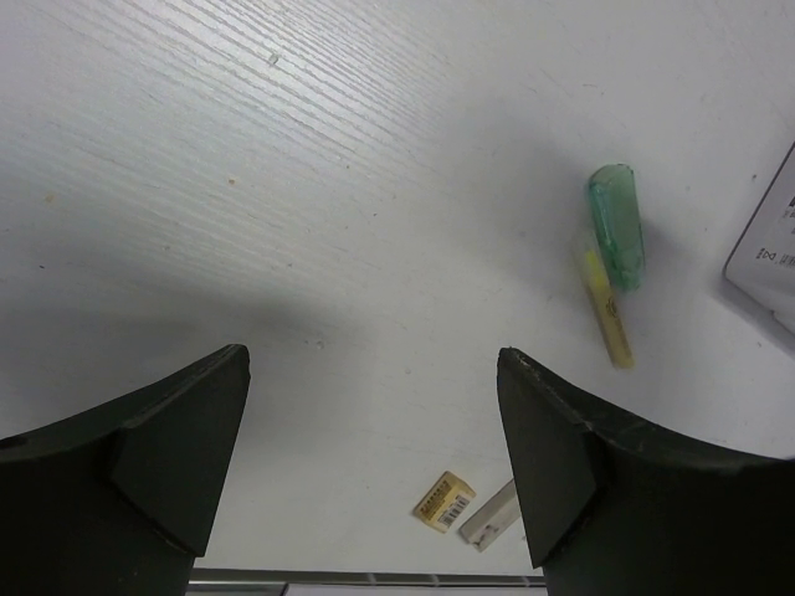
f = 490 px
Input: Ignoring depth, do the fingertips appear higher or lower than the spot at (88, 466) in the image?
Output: higher
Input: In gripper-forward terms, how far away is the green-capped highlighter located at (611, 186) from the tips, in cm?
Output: 13.8
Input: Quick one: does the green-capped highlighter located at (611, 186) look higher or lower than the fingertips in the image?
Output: higher
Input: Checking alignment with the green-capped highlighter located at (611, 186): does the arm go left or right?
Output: right
